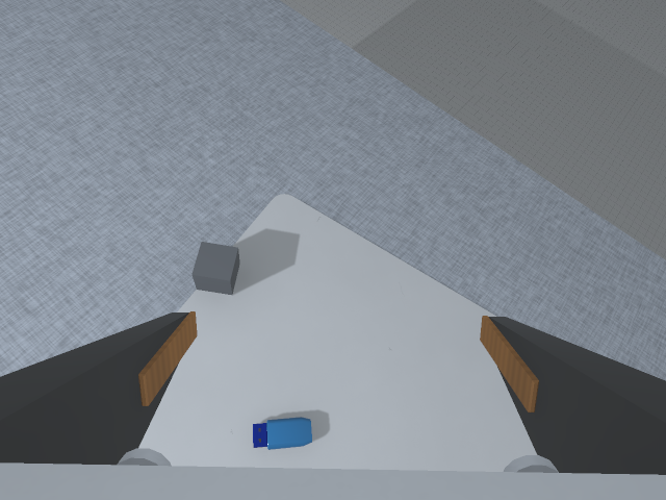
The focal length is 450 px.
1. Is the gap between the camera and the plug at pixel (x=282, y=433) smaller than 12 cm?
nope
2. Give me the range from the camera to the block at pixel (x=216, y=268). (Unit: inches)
12 in
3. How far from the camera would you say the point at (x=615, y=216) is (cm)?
141 cm
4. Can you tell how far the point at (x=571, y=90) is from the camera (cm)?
166 cm
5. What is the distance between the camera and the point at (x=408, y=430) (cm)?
31 cm
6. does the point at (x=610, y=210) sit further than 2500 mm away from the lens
nope
